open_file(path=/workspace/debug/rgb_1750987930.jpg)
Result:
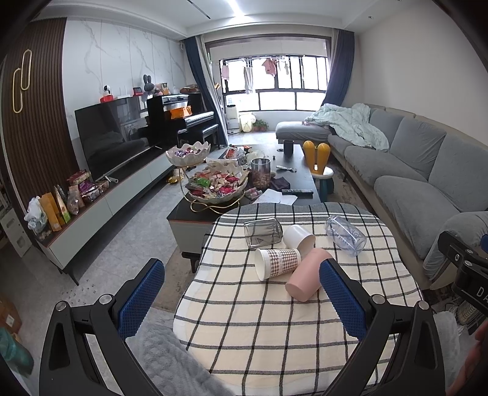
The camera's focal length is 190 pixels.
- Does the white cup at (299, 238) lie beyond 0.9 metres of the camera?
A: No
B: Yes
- A
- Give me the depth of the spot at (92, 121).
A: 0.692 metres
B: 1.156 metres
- B
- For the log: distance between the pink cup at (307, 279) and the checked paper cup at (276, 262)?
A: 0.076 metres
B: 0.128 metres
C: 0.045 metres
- A
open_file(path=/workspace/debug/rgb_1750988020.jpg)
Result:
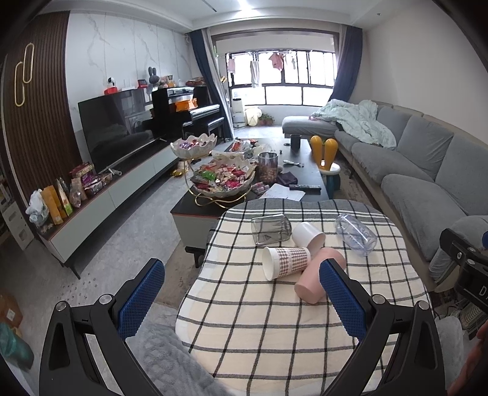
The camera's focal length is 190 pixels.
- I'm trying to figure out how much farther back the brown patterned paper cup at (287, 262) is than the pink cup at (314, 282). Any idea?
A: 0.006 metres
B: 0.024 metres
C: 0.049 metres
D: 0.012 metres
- C
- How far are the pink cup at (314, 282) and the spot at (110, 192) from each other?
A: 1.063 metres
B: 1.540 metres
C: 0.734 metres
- B
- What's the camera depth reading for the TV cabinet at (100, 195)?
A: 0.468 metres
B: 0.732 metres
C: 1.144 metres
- C
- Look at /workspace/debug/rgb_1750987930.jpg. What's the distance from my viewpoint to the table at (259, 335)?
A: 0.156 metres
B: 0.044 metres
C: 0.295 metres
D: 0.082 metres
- C
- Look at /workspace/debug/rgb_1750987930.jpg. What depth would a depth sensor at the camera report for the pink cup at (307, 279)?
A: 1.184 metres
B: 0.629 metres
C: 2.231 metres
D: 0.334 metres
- D
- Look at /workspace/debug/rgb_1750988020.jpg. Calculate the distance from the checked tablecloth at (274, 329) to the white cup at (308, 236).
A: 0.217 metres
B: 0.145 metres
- A
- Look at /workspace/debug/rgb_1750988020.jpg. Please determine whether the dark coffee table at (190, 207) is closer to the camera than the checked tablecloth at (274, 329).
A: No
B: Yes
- A
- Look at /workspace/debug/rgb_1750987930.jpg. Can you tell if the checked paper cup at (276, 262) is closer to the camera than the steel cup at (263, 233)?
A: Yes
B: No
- A
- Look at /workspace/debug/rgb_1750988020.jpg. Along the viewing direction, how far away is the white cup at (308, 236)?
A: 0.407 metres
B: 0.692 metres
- A
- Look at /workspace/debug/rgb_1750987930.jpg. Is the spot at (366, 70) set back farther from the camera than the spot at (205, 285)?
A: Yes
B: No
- A
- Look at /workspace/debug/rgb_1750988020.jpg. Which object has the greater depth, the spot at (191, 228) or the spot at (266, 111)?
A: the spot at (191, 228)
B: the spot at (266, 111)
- B
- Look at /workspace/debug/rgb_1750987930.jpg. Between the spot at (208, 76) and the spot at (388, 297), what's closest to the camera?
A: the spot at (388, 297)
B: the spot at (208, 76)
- A
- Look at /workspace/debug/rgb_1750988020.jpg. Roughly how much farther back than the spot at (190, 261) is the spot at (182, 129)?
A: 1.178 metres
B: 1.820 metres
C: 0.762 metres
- A
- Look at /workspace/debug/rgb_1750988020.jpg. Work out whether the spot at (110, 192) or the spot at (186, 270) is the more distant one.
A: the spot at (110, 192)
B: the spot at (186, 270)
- A
